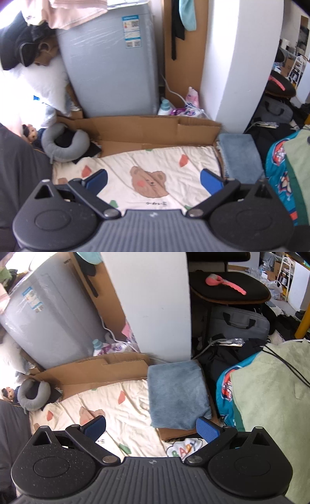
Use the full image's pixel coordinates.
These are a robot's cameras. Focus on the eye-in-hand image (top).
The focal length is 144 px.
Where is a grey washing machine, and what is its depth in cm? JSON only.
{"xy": [110, 64], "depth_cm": 58.0}
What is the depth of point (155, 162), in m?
0.822
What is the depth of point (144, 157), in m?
0.843
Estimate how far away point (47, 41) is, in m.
0.420
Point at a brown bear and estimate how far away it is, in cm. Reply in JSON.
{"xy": [148, 183], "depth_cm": 74.4}
